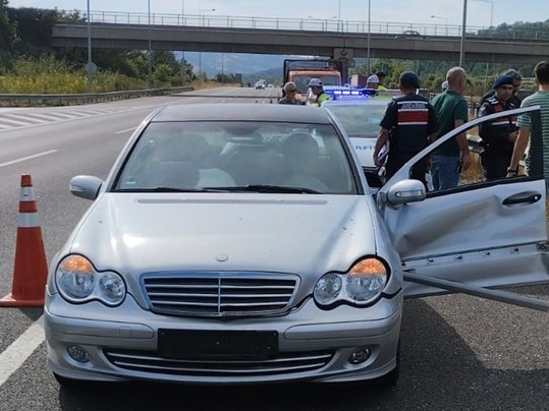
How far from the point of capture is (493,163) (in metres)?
9.97

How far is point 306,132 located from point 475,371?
1908mm

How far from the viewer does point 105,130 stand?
3109 centimetres

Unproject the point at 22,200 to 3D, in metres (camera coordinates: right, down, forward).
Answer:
(-1.77, -0.03, 7.28)

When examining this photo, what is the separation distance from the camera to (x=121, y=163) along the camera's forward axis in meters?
6.24

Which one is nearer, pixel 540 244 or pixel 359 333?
pixel 359 333

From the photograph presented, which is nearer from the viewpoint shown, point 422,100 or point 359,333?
point 359,333

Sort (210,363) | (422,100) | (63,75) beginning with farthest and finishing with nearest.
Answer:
(63,75), (422,100), (210,363)

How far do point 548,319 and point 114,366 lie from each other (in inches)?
135

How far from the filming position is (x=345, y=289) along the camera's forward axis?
486cm

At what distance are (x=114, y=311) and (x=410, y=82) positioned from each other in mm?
5886

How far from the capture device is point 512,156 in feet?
29.3

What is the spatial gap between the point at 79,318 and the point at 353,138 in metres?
7.99

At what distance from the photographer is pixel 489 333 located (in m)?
6.56

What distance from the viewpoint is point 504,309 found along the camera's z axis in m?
7.34

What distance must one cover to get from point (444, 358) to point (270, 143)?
1.72 metres

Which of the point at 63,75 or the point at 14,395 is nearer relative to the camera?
the point at 14,395

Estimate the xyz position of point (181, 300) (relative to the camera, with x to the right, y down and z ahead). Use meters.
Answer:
(-0.43, 0.44, 4.74)

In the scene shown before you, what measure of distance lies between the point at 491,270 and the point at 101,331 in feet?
8.19

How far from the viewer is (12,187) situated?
14.8 meters

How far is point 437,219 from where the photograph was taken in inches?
238

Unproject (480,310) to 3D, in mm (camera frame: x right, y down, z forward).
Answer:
(1502, 768, 7289)

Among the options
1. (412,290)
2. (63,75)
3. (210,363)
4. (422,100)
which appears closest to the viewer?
(210,363)
